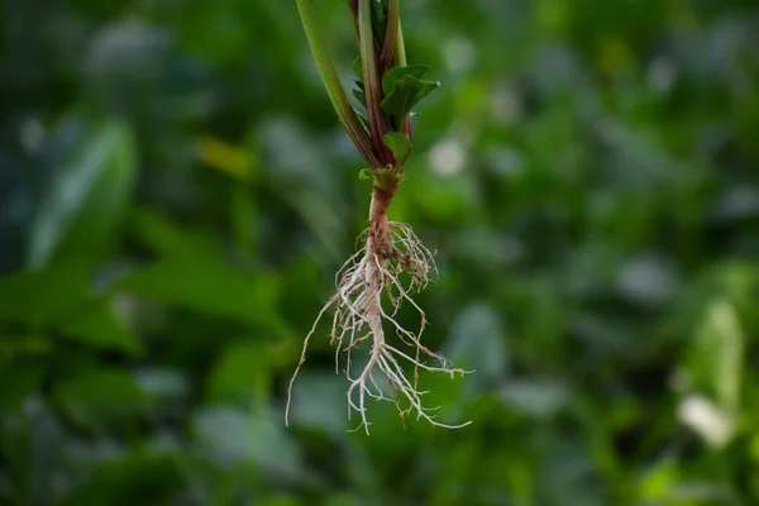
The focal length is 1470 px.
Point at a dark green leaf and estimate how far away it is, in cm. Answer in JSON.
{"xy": [406, 96], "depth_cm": 48.7}
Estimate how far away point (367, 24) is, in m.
0.480
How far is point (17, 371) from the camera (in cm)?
79.6
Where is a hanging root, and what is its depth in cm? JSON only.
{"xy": [371, 319], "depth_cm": 56.3}
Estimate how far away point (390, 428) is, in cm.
84.1
